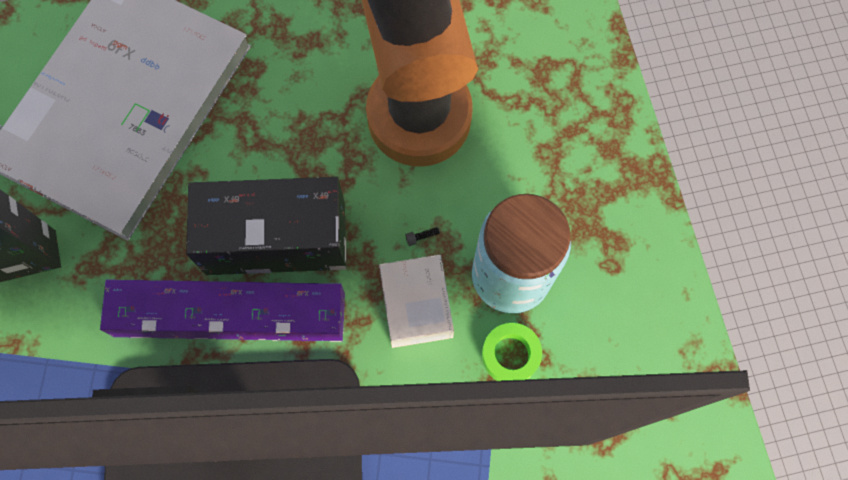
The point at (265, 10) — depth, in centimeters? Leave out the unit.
90.7
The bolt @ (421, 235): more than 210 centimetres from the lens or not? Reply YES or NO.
NO
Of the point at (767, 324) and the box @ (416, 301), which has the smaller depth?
box @ (416, 301)
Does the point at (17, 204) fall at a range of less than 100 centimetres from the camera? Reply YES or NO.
YES
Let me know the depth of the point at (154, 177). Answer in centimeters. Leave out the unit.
83.3
